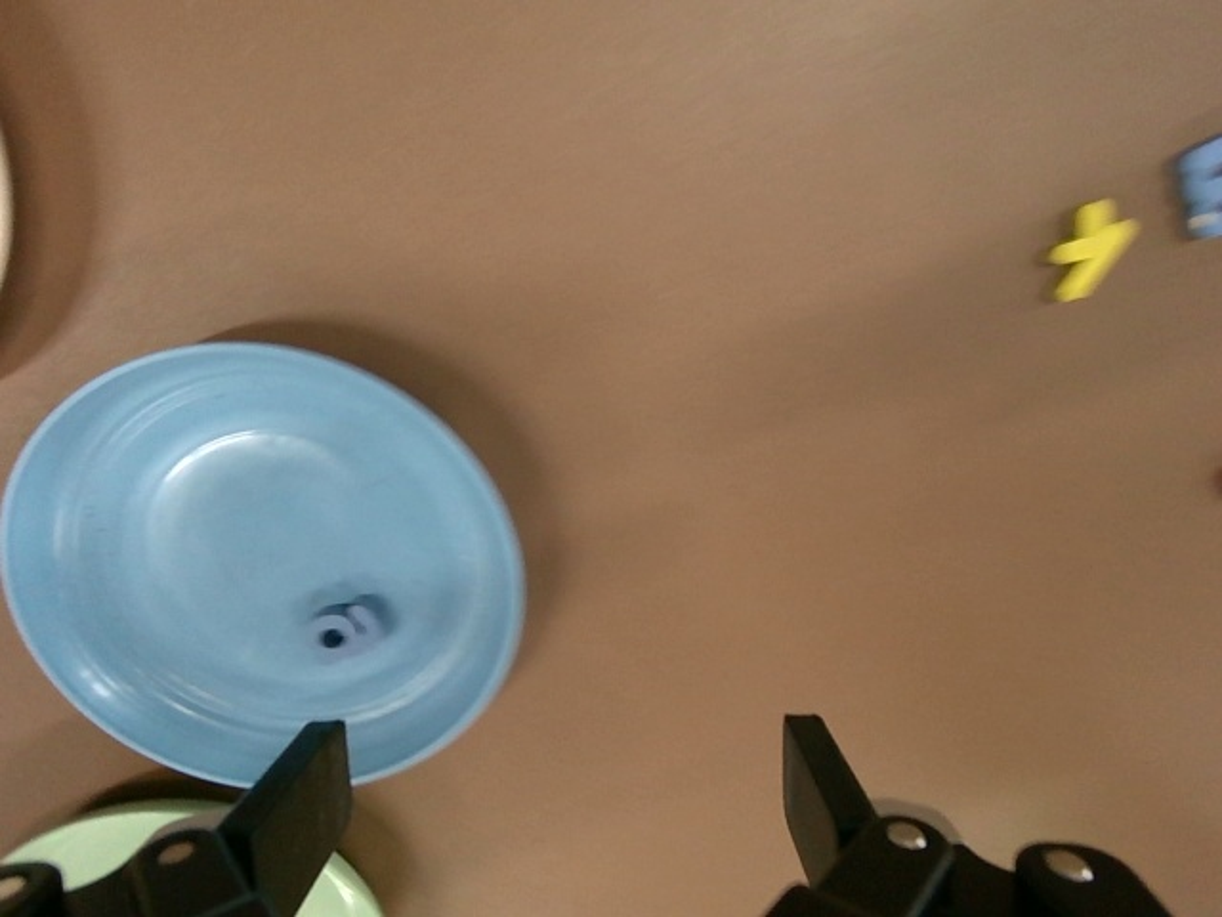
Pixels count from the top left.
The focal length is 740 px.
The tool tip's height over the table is 155 mm.
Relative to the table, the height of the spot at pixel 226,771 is 22 mm.
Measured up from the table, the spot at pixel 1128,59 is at 0 mm.
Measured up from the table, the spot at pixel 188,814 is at 16 mm.
